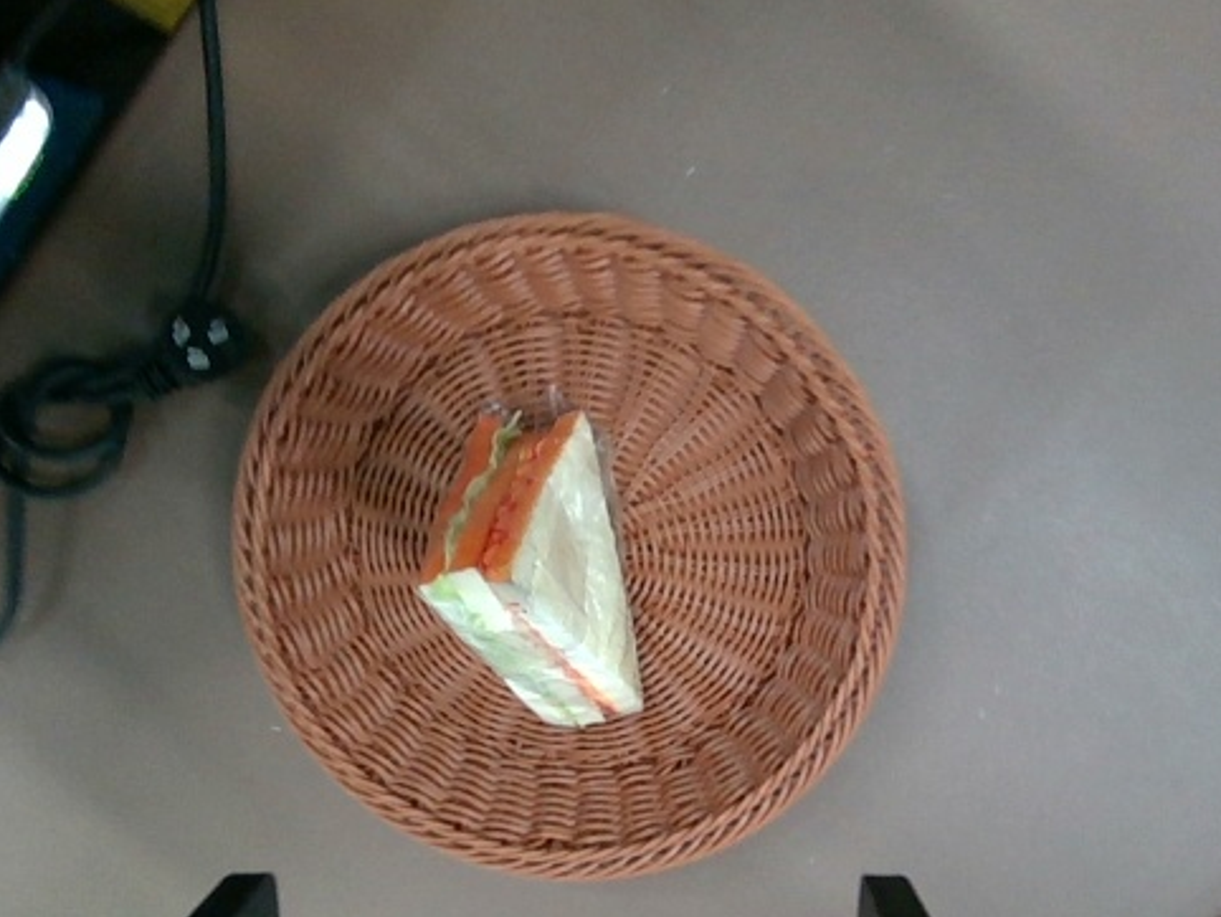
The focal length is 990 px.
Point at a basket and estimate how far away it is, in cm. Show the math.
Position in the image: (809, 459)
Edges: (364, 280), (775, 814)
Size in the image = √((775 − 364)² + (814 − 280)²) = 674 px
Physical size ≈ 28.9 cm
Distance = focal length × physical size ÷ size in the image = 990 × 28.9 ÷ 674 = 42.4 cm
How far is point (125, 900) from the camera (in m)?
0.534
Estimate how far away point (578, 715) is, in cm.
45.8
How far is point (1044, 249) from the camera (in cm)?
43.5
